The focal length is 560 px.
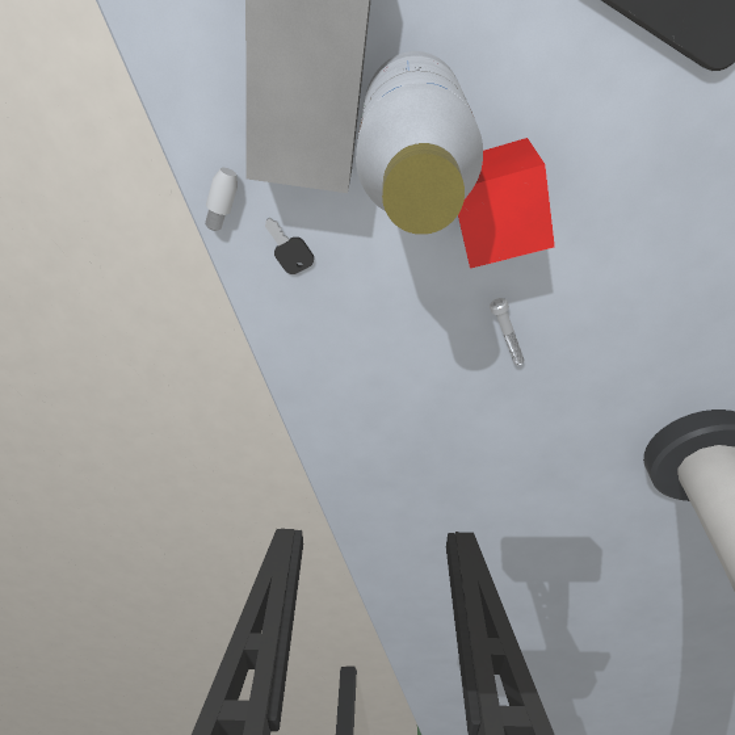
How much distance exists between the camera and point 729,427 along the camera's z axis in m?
0.426

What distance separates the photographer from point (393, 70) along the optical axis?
268mm

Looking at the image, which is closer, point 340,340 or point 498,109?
point 498,109

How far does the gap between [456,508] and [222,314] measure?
37.10 inches

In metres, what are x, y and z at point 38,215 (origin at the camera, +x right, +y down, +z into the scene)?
(-0.699, -0.322, 1.190)

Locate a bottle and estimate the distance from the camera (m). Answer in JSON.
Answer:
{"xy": [418, 143], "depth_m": 0.205}

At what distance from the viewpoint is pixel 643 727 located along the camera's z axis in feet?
2.651

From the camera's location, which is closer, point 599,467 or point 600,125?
point 600,125

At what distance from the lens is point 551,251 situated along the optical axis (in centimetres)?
36.4

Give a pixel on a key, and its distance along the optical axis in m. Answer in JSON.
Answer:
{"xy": [289, 250], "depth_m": 0.366}

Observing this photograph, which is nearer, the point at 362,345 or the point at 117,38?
the point at 117,38

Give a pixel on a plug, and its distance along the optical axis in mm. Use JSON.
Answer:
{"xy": [221, 197], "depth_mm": 334}

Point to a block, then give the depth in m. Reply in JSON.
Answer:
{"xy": [507, 206], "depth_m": 0.298}

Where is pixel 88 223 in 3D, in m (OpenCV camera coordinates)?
(-0.596, -0.307, 1.197)

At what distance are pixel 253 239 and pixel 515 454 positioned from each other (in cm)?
27.9

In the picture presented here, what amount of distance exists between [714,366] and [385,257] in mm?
260

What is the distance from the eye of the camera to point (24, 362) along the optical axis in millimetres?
1437

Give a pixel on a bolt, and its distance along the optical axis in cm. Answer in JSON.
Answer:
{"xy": [507, 328], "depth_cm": 38.9}

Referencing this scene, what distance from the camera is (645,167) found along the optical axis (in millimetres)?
329

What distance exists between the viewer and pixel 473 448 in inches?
18.72

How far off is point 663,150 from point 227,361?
121.2cm

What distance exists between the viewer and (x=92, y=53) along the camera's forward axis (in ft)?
3.273
